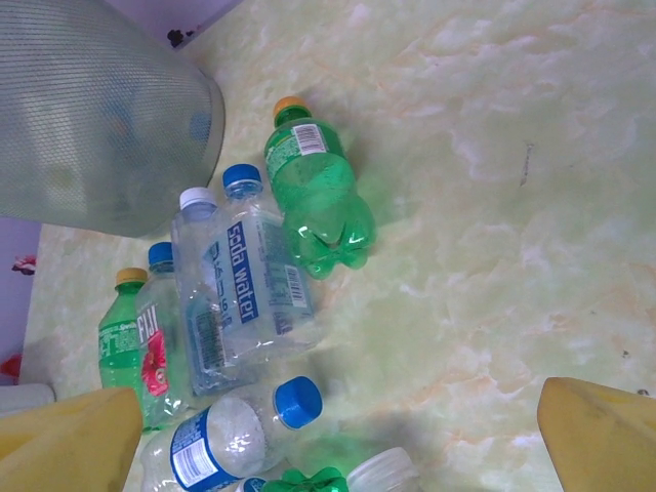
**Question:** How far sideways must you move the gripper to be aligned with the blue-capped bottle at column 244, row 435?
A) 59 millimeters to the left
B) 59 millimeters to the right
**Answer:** A) 59 millimeters to the left

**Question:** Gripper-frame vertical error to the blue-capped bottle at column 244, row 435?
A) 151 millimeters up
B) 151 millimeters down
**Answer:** B) 151 millimeters down

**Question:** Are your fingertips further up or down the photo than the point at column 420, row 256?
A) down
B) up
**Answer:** A) down

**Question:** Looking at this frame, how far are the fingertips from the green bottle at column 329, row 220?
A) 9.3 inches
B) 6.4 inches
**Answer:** B) 6.4 inches

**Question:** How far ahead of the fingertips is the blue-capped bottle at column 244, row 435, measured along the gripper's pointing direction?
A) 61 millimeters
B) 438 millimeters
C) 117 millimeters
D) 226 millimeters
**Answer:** C) 117 millimeters

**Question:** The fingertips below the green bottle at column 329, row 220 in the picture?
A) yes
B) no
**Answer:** A) yes

